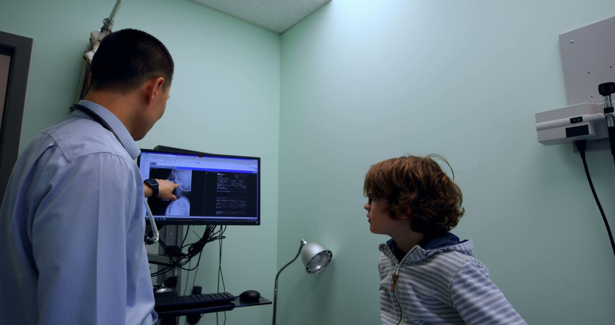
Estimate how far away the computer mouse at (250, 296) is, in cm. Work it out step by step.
Endpoints: (238, 296), (260, 296)
Physical size ≈ 10.5 cm
Size in the image = 260 - 238 = 22 px
Focal length ≈ 390 px
Depth = focal length × physical size / size in the image = 390 × 10.5 / 22 = 186.1 cm
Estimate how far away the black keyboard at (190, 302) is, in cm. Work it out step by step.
Endpoints: (155, 302), (236, 297)
Physical size ≈ 33.1 cm
Size in the image = √((236 - 155)² + (302 - 297)²) = 81 px
Depth = focal length × physical size / size in the image = 390 × 33.1 / 81 = 159.4 cm
